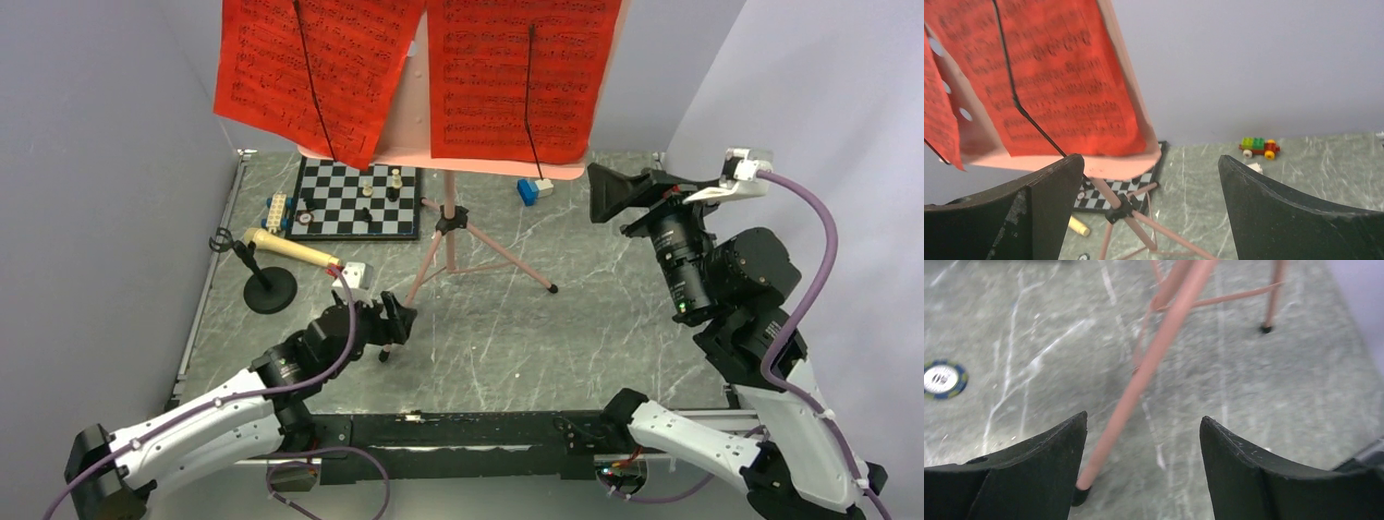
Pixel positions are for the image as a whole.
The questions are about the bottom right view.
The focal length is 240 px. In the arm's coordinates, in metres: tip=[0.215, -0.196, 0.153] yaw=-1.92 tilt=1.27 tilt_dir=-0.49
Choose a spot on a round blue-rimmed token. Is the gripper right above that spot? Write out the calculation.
Round blue-rimmed token: at (943, 378)
Spot straight below the gripper: (1120, 432)
Offset right in the image ≈ -0.156 m
Offset up in the image ≈ 0.053 m
Image right, in the arm's axes = (cos(yaw), sin(yaw)) = (cos(-1.92), sin(-1.92)) = (-0.342, -0.940)
Image up, in the arm's axes = (-sin(yaw), cos(yaw)) = (0.940, -0.342)
Move = offset right × image right + offset up × image up = -0.156 × (-0.342, -0.940) + 0.053 × (0.940, -0.342) = (0.103, 0.129) m
Goal = tip + move = (0.215, -0.196) + (0.103, 0.129) = (0.318, -0.067) m
Length of the move = √(0.103² + 0.129²) = 0.165 m
Lined up (within 0.02 m)? 0.165 ≥ 0.02, so no
